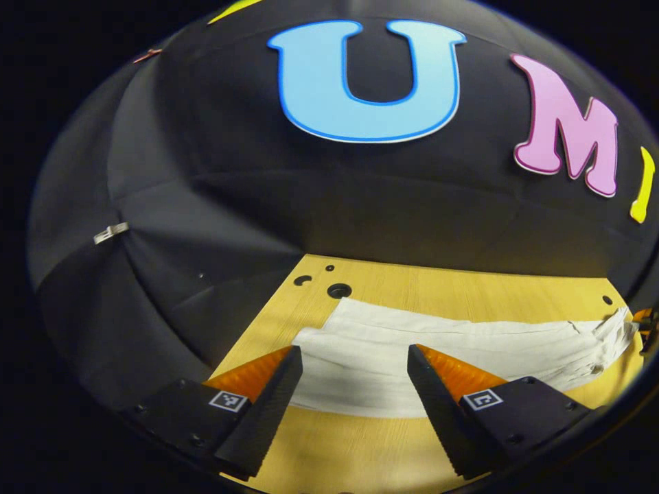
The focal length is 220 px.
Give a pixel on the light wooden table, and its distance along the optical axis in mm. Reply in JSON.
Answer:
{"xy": [464, 291], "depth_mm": 423}

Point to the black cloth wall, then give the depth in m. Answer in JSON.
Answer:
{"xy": [258, 206], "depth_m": 0.495}

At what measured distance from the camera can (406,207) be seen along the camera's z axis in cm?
39.4

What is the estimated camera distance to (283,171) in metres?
0.407

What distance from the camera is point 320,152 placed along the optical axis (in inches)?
14.00

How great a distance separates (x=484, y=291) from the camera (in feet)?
1.352

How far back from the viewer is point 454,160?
293 millimetres

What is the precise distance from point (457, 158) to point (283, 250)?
19.50 inches

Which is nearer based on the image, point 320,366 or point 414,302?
point 320,366

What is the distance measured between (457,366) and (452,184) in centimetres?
34.0

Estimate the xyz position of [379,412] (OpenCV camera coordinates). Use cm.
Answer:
(5.9, 24.9, 20.7)

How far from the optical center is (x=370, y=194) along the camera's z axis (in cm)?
39.5

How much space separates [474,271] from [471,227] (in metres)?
0.174

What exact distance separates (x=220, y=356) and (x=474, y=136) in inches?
36.88

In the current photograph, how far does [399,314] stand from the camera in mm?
386

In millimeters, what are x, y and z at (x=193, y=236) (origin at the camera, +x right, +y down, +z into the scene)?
(-367, -34, 511)

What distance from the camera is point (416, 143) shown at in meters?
0.293

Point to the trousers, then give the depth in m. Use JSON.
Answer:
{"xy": [464, 350], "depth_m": 0.278}

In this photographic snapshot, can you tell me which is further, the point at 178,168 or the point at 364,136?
the point at 178,168

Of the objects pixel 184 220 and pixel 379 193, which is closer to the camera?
pixel 379 193
